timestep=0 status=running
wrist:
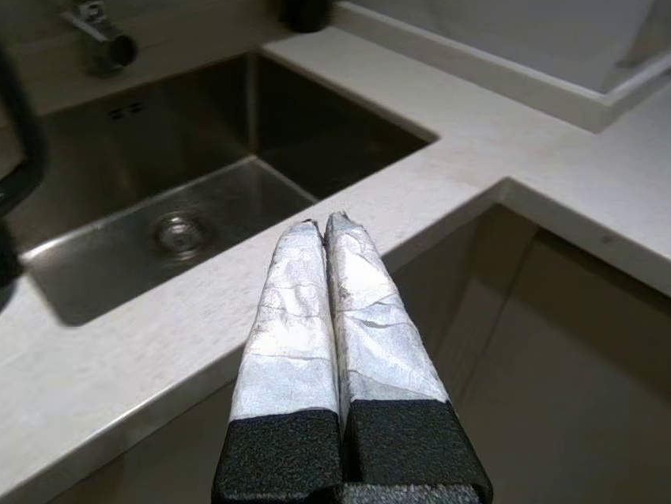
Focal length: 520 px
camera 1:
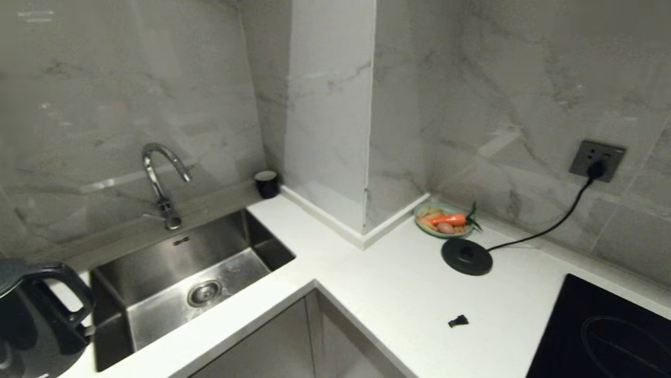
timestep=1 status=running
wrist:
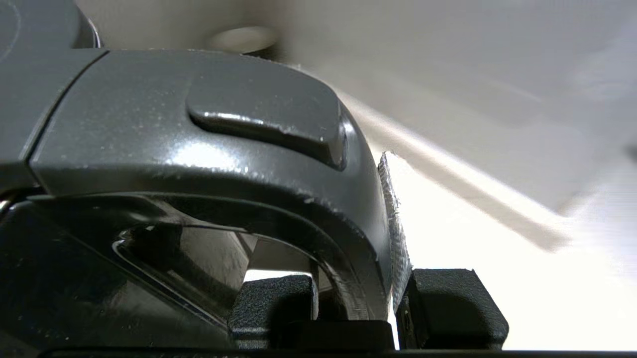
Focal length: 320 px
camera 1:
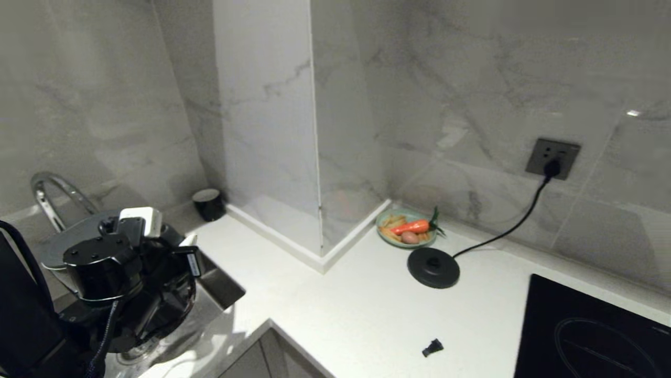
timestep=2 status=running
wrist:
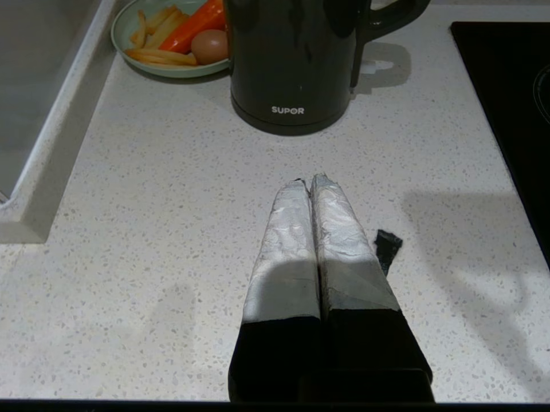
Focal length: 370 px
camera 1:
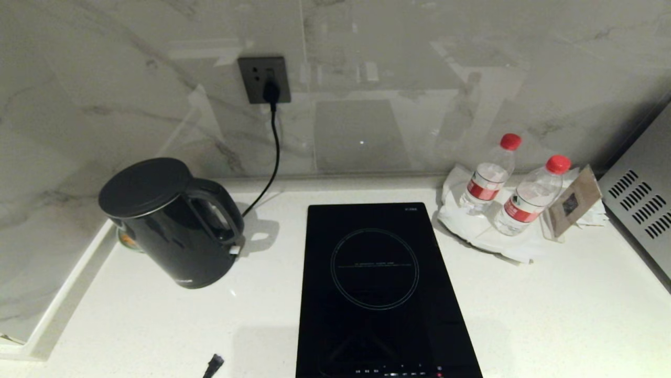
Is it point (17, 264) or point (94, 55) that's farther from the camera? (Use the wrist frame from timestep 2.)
point (94, 55)
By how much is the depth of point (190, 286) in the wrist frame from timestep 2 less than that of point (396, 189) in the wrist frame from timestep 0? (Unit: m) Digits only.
0.272
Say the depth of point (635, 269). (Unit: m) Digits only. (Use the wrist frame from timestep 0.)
0.571
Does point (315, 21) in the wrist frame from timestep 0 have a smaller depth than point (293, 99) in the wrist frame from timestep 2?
nope
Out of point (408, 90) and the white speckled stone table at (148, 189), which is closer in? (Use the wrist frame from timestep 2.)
white speckled stone table at (148, 189)
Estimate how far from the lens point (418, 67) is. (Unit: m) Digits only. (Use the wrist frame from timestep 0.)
0.830
